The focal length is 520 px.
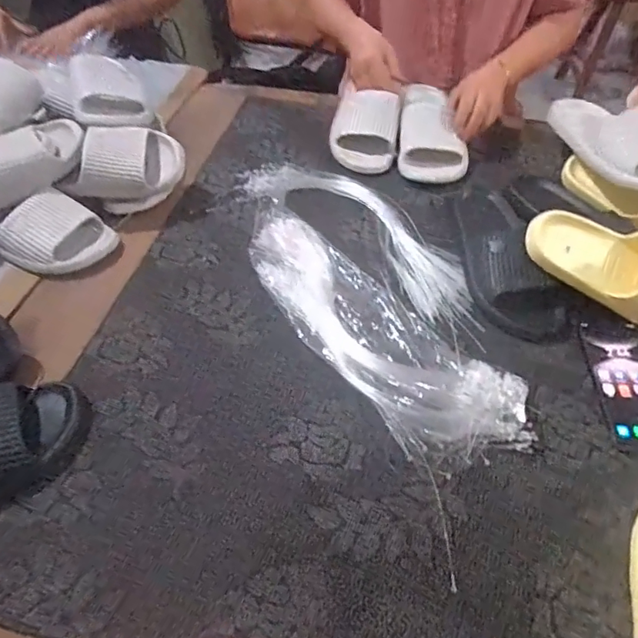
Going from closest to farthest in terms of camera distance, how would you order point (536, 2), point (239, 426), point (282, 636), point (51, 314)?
point (282, 636)
point (239, 426)
point (51, 314)
point (536, 2)

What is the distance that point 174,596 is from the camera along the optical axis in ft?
1.531

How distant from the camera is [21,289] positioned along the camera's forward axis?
2.320 feet

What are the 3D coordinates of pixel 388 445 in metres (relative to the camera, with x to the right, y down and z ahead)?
(0.071, 0.128, 0.539)

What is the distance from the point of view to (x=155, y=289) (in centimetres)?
68.0

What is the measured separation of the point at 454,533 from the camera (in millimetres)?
493

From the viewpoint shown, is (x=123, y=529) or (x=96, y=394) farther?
(x=96, y=394)

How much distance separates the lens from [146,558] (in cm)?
48.6

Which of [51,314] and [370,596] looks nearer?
[370,596]

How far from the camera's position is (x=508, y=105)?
38.36 inches

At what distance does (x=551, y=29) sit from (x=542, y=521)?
0.823 metres

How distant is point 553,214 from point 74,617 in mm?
635

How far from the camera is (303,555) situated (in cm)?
48.6

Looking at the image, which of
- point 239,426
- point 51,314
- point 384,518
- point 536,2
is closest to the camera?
point 384,518

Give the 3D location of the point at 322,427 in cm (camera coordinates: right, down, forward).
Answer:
(0.4, 11.3, 56.0)

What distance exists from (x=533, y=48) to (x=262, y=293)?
68.0 cm

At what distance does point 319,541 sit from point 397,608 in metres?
0.085

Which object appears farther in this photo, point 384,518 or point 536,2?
point 536,2

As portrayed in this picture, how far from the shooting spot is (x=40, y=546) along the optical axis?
494 mm

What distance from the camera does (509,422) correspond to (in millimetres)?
540

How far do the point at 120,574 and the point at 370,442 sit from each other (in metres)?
0.255

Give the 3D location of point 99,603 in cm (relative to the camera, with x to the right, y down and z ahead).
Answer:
(-18.4, 23.9, 46.4)

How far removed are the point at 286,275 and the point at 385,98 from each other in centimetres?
38.3
